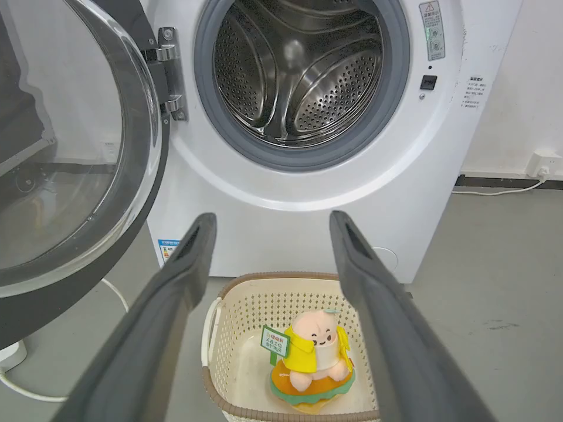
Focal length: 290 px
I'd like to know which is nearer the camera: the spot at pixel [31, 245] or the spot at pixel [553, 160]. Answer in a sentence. Comparing the spot at pixel [31, 245] with the spot at pixel [553, 160], the nearer to the camera is the spot at pixel [31, 245].
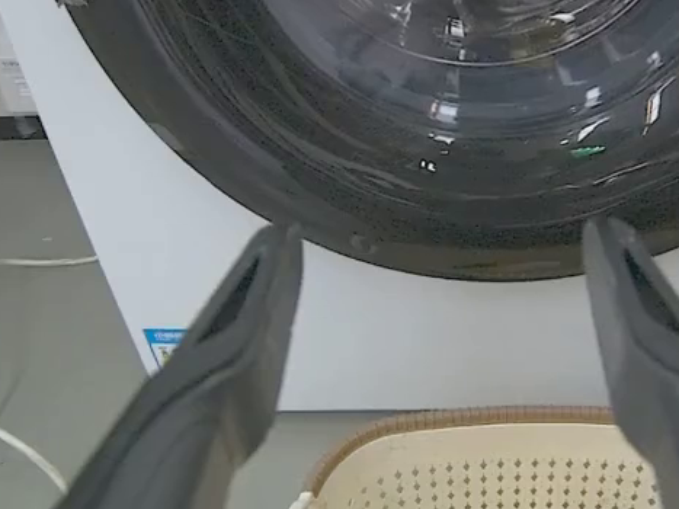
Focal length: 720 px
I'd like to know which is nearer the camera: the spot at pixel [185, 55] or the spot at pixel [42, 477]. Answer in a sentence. Comparing the spot at pixel [185, 55] with the spot at pixel [42, 477], the nearer to the camera is the spot at pixel [185, 55].
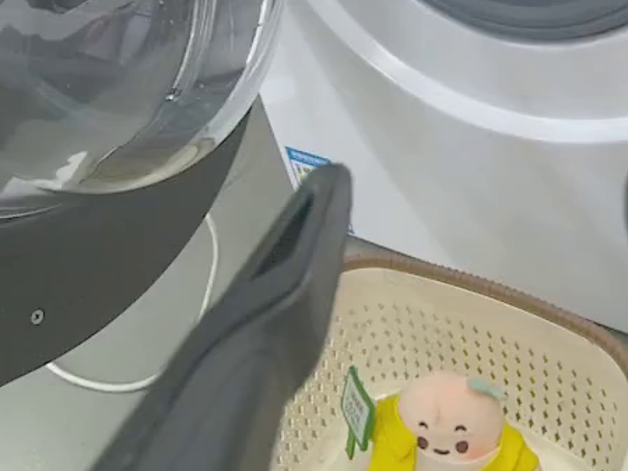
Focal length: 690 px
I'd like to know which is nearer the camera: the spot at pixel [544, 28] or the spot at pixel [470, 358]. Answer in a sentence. Comparing the spot at pixel [544, 28] with the spot at pixel [470, 358], the nearer to the camera is the spot at pixel [544, 28].
